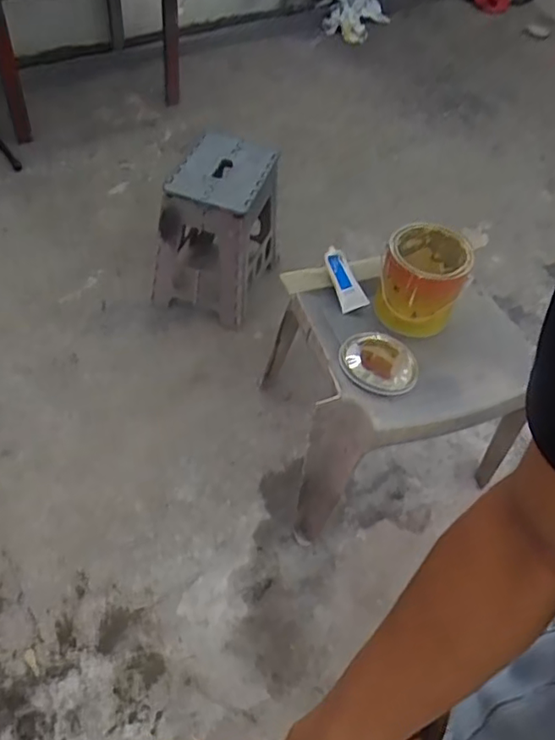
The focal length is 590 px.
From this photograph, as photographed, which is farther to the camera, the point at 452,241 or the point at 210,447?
the point at 210,447

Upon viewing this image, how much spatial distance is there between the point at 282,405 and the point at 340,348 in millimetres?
536

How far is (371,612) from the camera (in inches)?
48.82

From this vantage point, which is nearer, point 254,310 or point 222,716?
point 222,716

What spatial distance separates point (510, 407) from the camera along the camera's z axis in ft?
3.710

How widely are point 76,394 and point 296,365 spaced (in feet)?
1.916

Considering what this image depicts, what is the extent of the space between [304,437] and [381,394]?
19.05 inches

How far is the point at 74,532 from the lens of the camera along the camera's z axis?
1303 mm

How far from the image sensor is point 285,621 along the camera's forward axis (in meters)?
1.256

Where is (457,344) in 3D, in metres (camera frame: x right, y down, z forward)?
(0.357, -0.051, 1.181)

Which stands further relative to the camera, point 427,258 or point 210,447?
point 210,447

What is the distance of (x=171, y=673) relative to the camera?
1167 mm

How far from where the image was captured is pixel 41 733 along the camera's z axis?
1085 mm

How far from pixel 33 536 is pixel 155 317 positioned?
2.329 feet

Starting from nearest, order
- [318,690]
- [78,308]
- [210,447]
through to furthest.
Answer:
[318,690] < [210,447] < [78,308]

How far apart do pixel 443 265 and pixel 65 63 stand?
6.365 ft

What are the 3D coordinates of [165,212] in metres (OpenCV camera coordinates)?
(-0.287, -0.402, 1.523)

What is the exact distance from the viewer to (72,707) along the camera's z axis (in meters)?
1.116

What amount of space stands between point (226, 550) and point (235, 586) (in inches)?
3.17

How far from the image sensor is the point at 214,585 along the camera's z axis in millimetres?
1284

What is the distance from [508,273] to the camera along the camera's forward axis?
200.4 cm

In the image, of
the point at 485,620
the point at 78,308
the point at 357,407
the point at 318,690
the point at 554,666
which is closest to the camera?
the point at 485,620

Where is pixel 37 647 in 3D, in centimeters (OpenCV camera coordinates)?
(-47.3, 54.6, 117.3)
